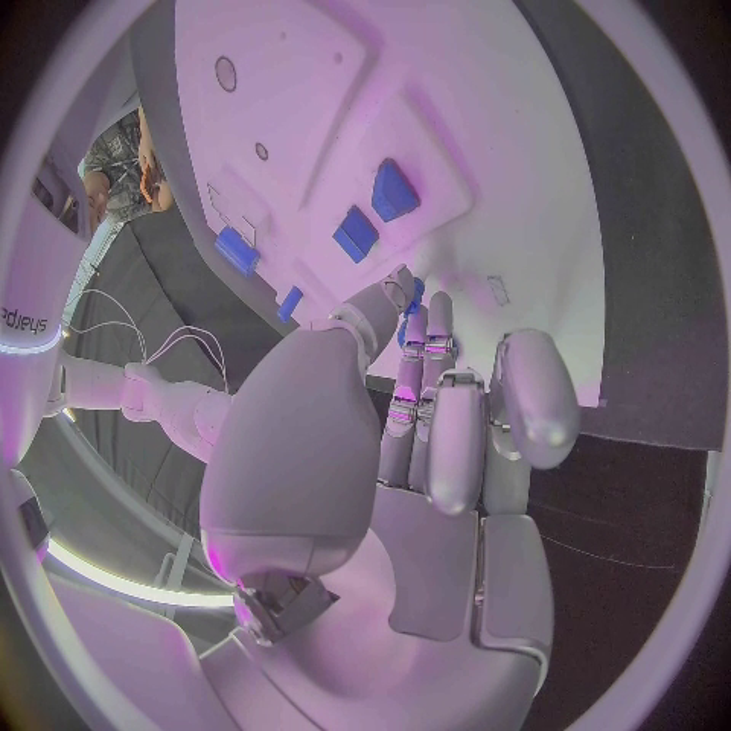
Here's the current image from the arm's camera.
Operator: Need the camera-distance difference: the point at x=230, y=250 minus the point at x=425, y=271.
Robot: ~10.1 cm
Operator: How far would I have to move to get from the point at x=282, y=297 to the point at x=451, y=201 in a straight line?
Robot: ~31.5 cm
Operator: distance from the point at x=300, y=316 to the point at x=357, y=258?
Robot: ~23.2 cm
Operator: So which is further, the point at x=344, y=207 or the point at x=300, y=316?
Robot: the point at x=300, y=316
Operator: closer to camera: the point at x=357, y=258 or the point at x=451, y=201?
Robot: the point at x=451, y=201
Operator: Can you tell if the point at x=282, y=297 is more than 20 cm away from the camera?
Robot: yes
